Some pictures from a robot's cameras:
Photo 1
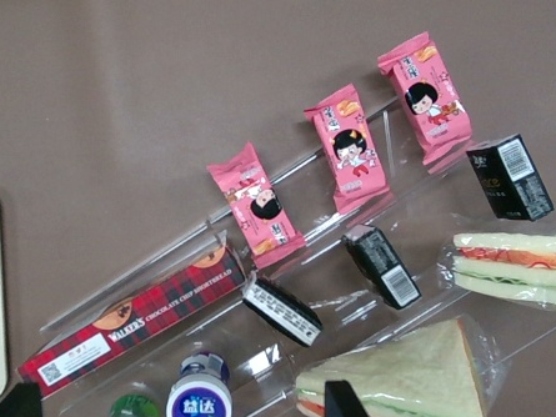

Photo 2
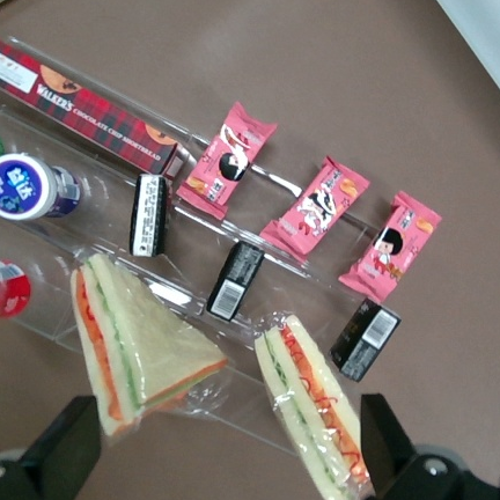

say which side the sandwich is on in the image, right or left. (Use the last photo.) left
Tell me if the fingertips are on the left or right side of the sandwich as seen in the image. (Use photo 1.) left
